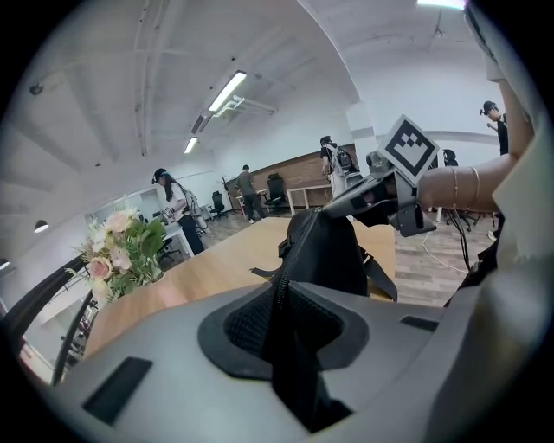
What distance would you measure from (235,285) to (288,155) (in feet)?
11.024

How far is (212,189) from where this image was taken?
16.821ft

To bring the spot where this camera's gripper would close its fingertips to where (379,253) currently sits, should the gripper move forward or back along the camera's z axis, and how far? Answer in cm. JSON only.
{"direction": "forward", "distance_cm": 23.0}

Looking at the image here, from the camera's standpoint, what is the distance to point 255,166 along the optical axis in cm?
387.0

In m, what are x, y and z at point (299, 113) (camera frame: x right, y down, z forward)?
(0.516, -2.449, 2.489)

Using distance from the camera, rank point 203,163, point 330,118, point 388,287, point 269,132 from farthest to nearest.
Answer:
point 203,163, point 269,132, point 330,118, point 388,287

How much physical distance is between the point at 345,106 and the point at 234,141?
11.493ft

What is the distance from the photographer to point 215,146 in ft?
15.086

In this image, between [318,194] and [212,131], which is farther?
[212,131]

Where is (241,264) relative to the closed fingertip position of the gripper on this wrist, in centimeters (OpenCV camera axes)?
(-14.4, 11.2, 35.7)

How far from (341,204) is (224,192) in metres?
5.780

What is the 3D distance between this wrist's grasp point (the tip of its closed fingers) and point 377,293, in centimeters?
25.9

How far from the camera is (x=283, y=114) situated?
269.7cm

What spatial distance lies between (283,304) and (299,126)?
3427 millimetres

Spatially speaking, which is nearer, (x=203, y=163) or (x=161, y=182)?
(x=161, y=182)

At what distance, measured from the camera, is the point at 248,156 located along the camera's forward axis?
12.650ft

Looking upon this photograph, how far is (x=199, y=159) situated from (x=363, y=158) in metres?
5.699

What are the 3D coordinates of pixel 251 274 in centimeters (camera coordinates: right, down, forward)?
(-8.4, 17.6, 39.9)

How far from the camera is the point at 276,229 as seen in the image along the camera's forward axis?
704 mm

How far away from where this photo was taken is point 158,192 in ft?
13.306

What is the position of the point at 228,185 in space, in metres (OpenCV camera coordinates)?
(-1.930, -1.389, 4.948)

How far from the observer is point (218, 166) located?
4993mm

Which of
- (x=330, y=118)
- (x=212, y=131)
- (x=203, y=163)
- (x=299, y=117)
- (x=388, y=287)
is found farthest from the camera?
(x=203, y=163)

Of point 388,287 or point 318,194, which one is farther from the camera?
point 318,194

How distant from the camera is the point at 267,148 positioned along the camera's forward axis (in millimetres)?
3375

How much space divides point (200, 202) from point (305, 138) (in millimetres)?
4557

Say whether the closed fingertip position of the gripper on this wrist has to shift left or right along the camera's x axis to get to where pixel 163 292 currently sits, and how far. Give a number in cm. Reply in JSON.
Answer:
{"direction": "left", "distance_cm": 28.8}
